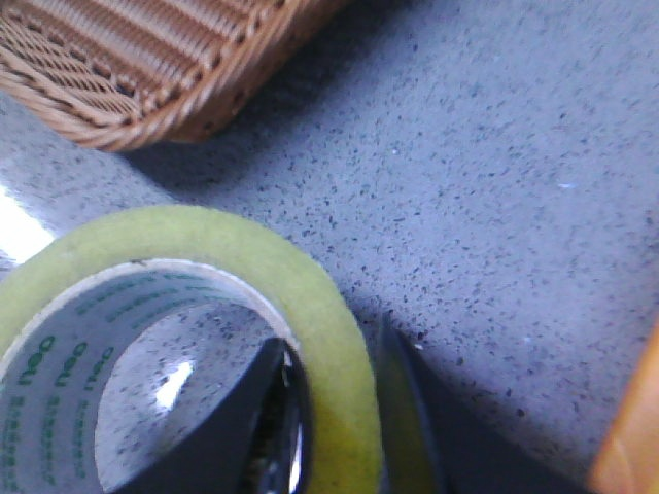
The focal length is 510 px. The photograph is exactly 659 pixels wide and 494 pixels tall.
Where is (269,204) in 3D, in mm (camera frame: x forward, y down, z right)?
(239, -14, -27)

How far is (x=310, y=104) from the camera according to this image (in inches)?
10.22

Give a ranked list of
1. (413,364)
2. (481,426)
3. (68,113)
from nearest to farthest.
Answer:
(481,426)
(413,364)
(68,113)

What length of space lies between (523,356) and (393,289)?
2.19 inches

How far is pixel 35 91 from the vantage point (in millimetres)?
203

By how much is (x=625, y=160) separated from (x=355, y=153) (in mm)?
119

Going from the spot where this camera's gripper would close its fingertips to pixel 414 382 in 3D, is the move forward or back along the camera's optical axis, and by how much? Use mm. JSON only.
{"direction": "back", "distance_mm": 27}

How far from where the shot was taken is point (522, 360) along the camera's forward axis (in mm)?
195

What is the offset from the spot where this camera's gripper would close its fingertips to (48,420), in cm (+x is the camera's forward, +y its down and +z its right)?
(1.6, 1.6, -7.5)

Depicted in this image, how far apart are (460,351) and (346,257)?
0.200 feet

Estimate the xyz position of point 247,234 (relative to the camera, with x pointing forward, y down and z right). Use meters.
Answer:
(0.118, 0.000, -0.018)

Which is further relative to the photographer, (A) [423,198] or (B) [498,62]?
(B) [498,62]

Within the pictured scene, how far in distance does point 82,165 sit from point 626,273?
0.256 m

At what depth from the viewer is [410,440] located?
2.86 inches

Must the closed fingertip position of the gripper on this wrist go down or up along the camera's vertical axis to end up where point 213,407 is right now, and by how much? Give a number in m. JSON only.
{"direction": "down", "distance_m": 0.037}

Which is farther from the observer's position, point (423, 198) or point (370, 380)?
point (423, 198)

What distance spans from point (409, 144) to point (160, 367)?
0.150m

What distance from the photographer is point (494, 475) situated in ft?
0.208

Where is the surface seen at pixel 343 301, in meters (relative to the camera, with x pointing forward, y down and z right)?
(0.113, 0.015, 0.004)

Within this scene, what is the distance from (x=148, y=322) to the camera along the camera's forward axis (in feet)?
0.509

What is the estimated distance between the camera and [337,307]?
0.364 ft

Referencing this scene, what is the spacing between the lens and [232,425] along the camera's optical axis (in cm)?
7.8

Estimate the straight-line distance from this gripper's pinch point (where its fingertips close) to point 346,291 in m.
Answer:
0.100

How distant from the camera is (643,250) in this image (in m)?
0.206

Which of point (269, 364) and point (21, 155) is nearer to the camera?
point (269, 364)

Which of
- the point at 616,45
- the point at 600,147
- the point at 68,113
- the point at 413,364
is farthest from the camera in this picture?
the point at 616,45

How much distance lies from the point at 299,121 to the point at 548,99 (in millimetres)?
120
